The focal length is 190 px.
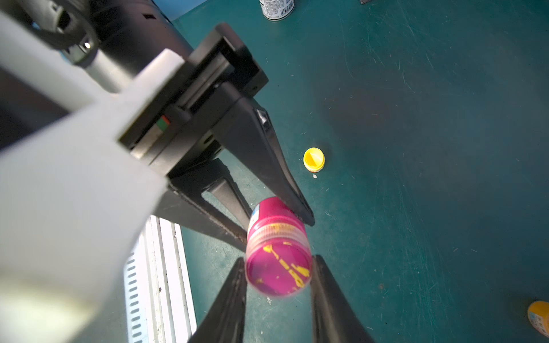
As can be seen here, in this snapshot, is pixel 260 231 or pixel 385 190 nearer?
pixel 260 231

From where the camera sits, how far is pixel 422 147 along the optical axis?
0.295m

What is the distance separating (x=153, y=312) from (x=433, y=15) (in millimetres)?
687

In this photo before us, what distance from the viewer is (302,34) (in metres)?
0.399

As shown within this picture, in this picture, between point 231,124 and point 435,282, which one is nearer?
point 231,124

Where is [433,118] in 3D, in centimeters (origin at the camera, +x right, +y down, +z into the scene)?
(24.8, -6.1, 30.1)

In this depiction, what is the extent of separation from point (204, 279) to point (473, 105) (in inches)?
19.72

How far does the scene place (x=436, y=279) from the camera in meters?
0.254

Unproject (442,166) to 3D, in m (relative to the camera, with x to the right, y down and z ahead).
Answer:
(0.246, 0.009, 0.283)

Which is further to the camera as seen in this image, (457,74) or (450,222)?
(457,74)

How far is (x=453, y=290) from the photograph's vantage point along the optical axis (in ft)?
0.813

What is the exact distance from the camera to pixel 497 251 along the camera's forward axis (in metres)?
0.246

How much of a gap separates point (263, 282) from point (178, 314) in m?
0.336

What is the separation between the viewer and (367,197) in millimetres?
297

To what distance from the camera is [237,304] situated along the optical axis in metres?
0.072

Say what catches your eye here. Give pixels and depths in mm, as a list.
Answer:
- green table (446, 148): 287 mm

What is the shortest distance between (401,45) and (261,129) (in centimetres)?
38.0

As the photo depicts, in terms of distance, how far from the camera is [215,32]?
82mm
